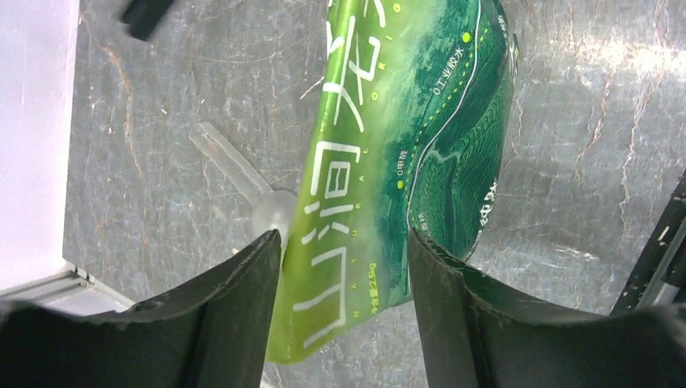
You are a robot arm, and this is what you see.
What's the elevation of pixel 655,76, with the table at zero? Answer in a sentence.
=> Pixel 655,76 is 0 millimeters above the table.
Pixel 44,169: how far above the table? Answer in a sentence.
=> Measured up from the table, pixel 44,169 is at 22 millimeters.
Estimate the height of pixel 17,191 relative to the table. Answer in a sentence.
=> Measured up from the table, pixel 17,191 is at 52 millimeters.
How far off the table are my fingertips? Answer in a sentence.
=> The tool tip's height over the table is 201 millimeters.
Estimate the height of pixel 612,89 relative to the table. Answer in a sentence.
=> Measured up from the table, pixel 612,89 is at 0 millimeters.
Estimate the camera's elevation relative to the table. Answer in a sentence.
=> The lens's height over the table is 336 millimeters.
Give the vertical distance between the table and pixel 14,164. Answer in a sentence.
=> Measured up from the table, pixel 14,164 is at 56 millimeters.
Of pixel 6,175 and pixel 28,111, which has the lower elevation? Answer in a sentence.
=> The one that's lower is pixel 28,111.
